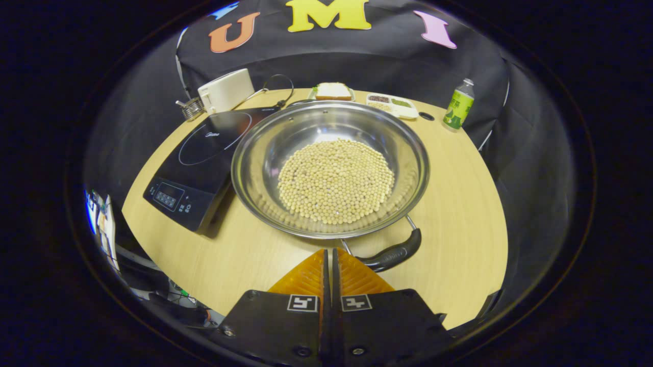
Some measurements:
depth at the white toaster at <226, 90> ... 40.5 cm
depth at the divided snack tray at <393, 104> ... 42.6 cm
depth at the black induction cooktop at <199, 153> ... 25.8 cm
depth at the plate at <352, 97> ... 45.9 cm
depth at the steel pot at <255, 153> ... 24.6 cm
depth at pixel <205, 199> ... 19.2 cm
